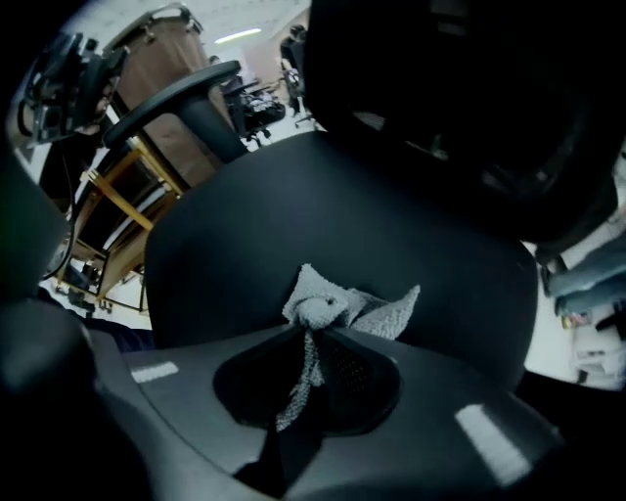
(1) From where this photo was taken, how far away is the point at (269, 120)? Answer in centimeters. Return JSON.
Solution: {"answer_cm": 83.0}
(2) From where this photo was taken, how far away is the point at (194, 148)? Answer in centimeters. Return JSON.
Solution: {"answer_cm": 41.3}
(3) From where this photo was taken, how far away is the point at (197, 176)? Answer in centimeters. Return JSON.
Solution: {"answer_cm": 48.6}
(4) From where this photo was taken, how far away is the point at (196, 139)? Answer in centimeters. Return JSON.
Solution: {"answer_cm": 39.7}
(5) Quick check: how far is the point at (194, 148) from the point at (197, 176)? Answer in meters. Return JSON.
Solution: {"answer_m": 0.118}
